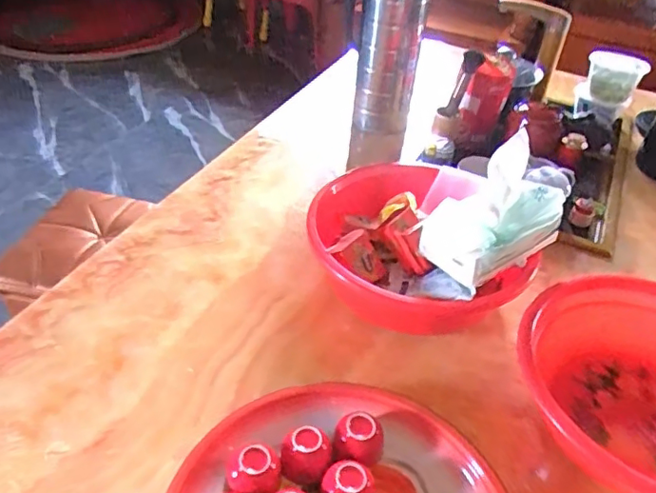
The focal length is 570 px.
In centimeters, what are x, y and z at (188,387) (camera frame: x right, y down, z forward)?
(-16.4, 16.7, 67.7)

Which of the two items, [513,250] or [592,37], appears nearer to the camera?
[513,250]

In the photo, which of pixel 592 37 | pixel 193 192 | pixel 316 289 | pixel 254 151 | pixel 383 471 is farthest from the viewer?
pixel 592 37

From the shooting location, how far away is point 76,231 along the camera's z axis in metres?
1.240

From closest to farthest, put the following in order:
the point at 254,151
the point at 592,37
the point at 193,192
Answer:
the point at 193,192
the point at 254,151
the point at 592,37

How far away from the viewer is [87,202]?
130.8 centimetres

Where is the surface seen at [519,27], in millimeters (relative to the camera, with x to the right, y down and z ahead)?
(692, -791, 2071)

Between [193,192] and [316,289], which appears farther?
[193,192]

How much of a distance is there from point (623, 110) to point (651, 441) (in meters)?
0.864

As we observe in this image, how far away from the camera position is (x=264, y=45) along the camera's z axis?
266.9 cm

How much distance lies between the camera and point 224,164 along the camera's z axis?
103.4cm

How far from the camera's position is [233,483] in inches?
22.78

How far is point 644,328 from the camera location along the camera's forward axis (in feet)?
2.289

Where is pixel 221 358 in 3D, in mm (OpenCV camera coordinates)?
(-131, 138, 711)

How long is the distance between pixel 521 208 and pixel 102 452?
0.553 metres

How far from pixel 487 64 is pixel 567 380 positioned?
0.623m

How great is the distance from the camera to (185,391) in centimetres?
67.4

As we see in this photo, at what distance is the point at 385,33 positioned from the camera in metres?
1.097

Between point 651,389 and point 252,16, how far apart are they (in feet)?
7.469

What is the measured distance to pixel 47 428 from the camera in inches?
24.85

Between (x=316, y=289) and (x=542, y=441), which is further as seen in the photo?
(x=316, y=289)

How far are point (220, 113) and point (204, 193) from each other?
149.0 cm

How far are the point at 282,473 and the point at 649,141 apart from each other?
38.41 inches
